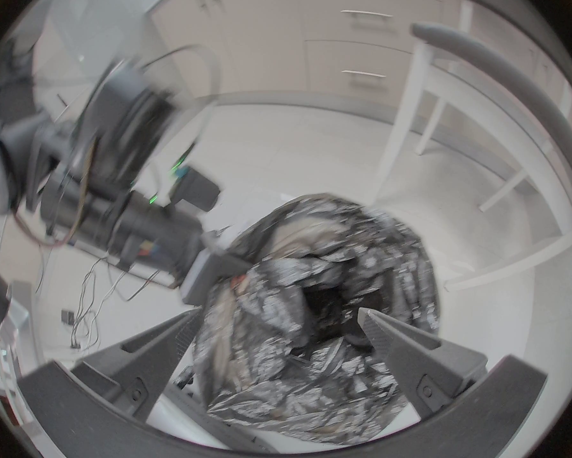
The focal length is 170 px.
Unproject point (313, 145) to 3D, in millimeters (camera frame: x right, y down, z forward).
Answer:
(111, -327, 603)

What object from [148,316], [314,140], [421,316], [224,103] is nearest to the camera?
[421,316]

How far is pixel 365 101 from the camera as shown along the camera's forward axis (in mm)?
583

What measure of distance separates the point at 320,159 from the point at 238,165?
0.32 meters

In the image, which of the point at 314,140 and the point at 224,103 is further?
the point at 224,103

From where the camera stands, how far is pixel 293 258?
178 mm

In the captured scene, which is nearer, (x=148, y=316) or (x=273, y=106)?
(x=148, y=316)

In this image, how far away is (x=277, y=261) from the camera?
0.18 meters

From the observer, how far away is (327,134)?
0.62 meters

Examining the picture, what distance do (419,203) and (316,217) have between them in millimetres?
474

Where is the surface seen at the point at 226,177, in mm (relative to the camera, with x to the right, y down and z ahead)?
(-232, -203, 606)

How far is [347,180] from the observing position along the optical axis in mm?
515

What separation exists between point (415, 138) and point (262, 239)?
0.80 meters

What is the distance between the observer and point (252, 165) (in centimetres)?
60.8

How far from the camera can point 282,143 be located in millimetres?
635

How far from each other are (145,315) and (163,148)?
953mm

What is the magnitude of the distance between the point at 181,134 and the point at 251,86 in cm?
53.7

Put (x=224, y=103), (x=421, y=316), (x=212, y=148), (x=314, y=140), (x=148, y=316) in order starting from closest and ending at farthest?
1. (x=421, y=316)
2. (x=148, y=316)
3. (x=314, y=140)
4. (x=212, y=148)
5. (x=224, y=103)

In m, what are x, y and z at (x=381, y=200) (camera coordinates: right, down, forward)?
(0.295, -0.087, 0.468)

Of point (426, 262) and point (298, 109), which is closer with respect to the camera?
point (426, 262)

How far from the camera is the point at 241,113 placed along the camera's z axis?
0.81m

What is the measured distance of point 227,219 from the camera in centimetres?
52.4

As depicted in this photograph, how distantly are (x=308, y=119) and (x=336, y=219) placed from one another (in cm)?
71.5
